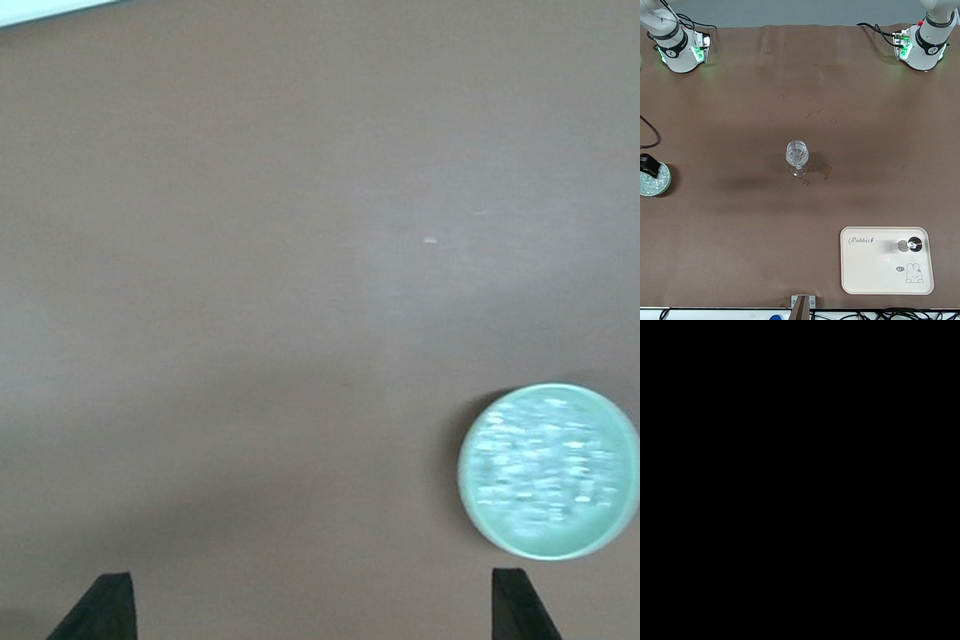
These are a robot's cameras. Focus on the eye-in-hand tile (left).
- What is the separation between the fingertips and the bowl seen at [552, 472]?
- 38.8 centimetres
